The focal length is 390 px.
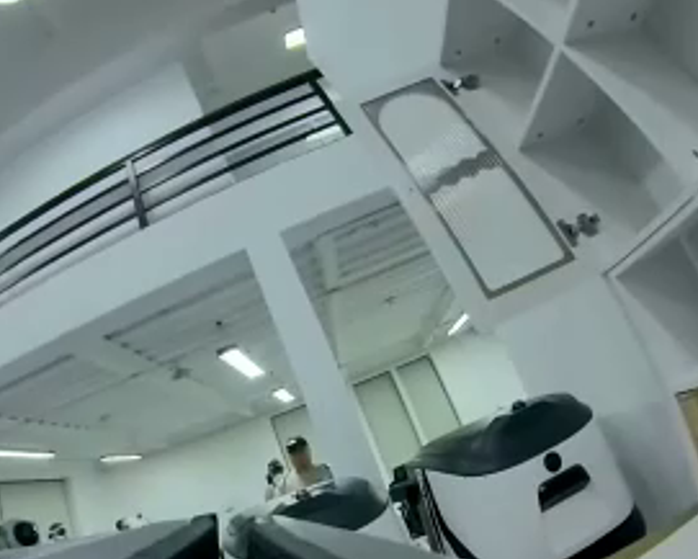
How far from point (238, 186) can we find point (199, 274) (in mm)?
609

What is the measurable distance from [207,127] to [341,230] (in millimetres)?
1378

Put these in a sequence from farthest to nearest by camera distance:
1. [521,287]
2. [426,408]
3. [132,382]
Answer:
[426,408] → [132,382] → [521,287]

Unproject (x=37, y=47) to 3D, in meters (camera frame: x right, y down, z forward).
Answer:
(-2.845, -2.435, 2.745)

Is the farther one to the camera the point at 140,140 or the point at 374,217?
the point at 140,140

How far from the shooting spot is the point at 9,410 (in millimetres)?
2992

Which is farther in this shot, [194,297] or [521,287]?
[194,297]

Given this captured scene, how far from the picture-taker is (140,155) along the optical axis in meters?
2.805

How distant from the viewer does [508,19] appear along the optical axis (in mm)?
950

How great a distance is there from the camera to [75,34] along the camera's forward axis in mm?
2888

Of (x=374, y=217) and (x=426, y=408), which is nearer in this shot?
(x=374, y=217)

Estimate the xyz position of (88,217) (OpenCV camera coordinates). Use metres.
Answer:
(-2.007, -0.543, 2.600)

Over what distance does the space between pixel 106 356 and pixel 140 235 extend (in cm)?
132.2

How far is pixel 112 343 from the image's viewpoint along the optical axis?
2730 mm

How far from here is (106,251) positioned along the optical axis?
2279 millimetres

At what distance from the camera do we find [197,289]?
2.403m

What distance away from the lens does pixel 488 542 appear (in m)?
0.990

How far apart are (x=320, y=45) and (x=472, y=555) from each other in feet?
9.350

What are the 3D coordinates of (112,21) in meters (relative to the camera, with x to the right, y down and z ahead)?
(-2.109, -2.627, 2.994)

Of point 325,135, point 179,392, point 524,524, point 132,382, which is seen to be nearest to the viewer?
point 524,524

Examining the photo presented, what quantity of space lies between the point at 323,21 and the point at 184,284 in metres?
1.880

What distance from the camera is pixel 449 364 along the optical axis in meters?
5.996

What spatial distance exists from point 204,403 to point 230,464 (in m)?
1.405
